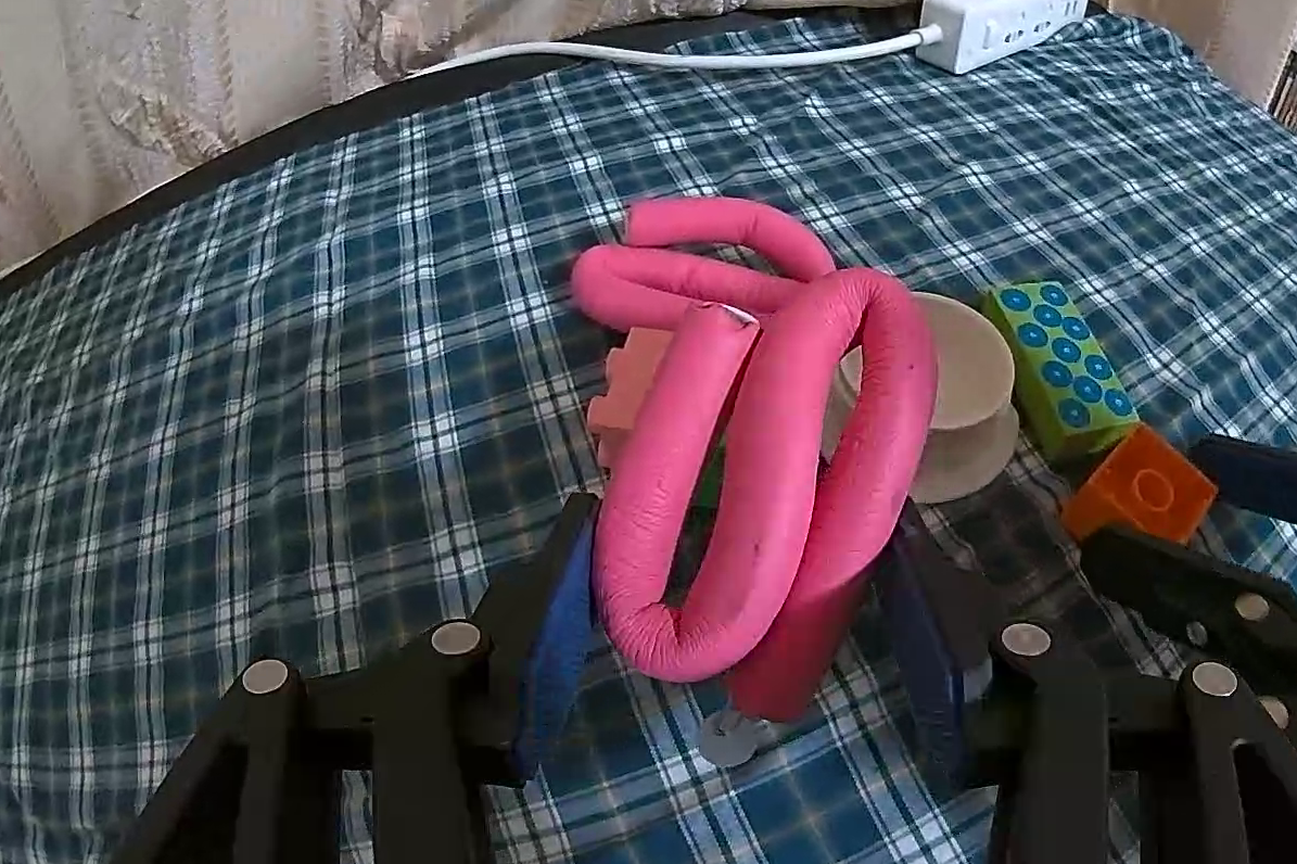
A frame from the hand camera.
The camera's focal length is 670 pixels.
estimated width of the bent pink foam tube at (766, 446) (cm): 5.1
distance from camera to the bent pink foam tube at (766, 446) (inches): 3.9
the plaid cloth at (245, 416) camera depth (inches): 7.2
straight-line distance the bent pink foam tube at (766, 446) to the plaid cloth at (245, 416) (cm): 19.3
